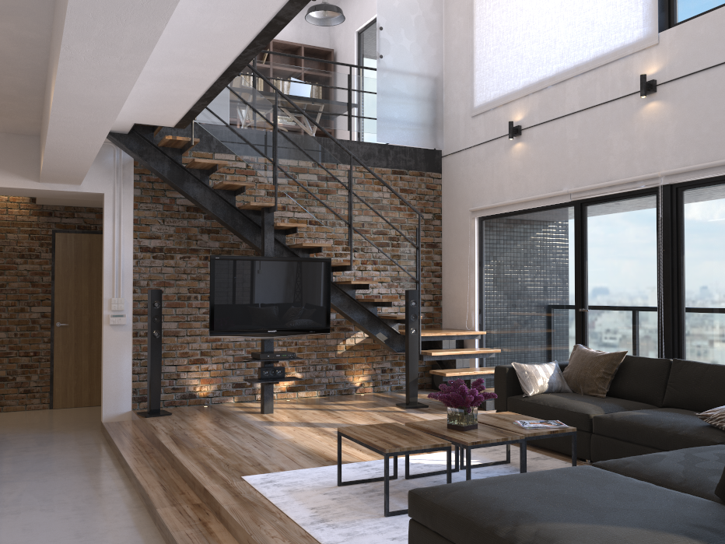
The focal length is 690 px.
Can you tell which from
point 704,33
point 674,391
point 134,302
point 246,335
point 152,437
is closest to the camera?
point 674,391

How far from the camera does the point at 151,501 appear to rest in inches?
165

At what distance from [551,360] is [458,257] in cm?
188

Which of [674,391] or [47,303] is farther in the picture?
[47,303]

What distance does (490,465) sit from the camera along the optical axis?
4617 millimetres

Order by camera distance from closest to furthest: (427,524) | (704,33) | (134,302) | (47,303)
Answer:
(427,524), (704,33), (134,302), (47,303)

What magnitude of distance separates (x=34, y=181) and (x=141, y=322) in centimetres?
167

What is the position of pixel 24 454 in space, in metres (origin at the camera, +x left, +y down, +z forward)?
(2.87, 1.55, 5.84)

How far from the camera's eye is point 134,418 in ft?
22.1

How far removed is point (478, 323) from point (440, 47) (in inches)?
136

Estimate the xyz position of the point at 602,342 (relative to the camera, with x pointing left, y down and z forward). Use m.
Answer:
(-2.19, 0.65, 6.29)

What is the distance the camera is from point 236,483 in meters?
4.21

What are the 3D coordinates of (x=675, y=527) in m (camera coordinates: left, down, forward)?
(-1.06, 0.87, 2.34)

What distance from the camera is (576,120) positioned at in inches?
256

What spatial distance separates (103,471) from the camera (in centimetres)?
530

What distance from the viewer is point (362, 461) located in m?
4.78

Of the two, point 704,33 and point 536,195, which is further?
point 536,195

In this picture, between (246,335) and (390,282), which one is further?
(390,282)

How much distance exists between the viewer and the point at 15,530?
13.0ft

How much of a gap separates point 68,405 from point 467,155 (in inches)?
220

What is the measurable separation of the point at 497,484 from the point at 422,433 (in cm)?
118

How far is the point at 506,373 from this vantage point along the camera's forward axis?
5.46 m

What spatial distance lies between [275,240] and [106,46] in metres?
4.19
